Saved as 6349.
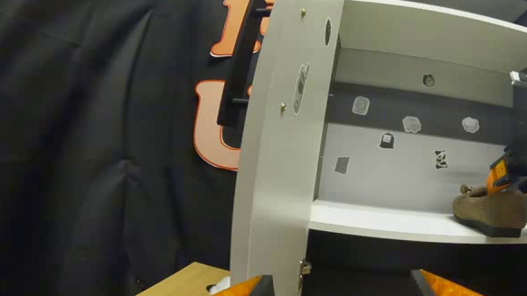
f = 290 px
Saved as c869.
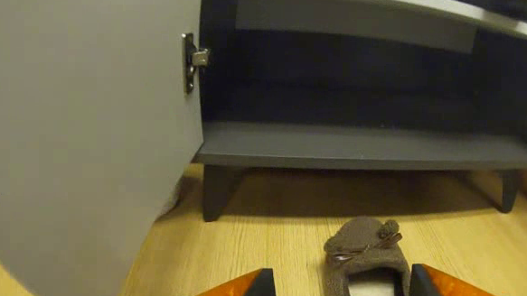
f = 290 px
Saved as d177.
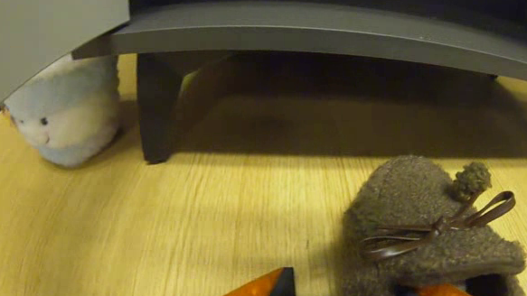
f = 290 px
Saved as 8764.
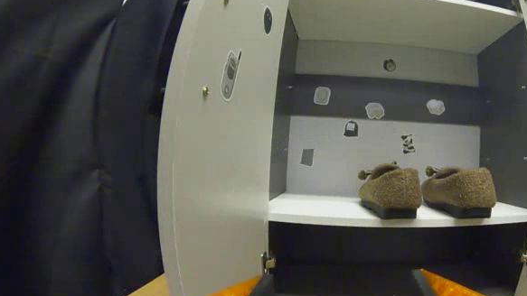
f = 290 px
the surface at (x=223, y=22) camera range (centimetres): 24.3
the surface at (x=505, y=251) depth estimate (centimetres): 40.7
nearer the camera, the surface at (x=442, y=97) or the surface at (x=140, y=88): surface at (x=442, y=97)
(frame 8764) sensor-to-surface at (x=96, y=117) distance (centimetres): 93.6
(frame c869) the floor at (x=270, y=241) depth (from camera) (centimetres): 35.8
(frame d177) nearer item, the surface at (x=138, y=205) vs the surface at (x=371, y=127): surface at (x=138, y=205)
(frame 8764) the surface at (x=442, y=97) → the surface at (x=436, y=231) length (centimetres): 41.1
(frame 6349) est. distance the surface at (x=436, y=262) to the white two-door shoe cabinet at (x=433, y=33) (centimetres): 66.0
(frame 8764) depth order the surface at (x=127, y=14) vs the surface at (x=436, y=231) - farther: surface at (x=127, y=14)
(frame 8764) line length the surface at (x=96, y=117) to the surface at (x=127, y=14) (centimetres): 49.3
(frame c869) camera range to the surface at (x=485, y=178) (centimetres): 44.3
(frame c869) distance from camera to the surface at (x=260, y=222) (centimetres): 39.1
